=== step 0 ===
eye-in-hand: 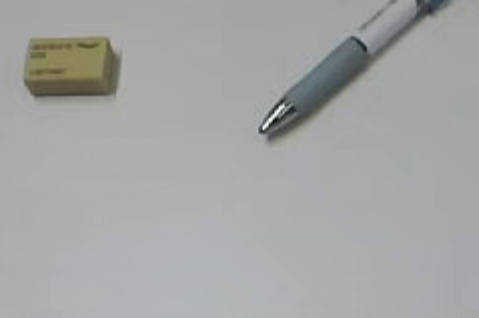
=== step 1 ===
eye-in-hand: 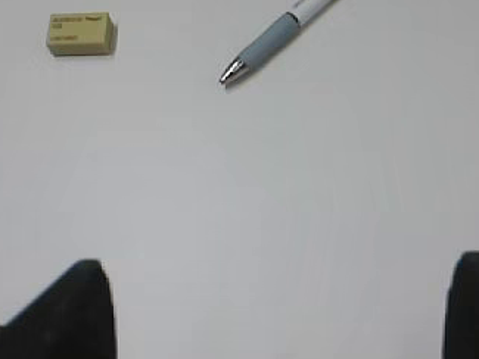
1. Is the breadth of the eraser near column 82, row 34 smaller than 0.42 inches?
nope
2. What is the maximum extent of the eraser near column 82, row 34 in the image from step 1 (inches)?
1.4 inches
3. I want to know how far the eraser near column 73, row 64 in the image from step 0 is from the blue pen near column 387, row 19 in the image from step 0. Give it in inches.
4.9 inches
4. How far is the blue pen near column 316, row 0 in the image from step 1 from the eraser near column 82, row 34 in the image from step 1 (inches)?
4.9 inches
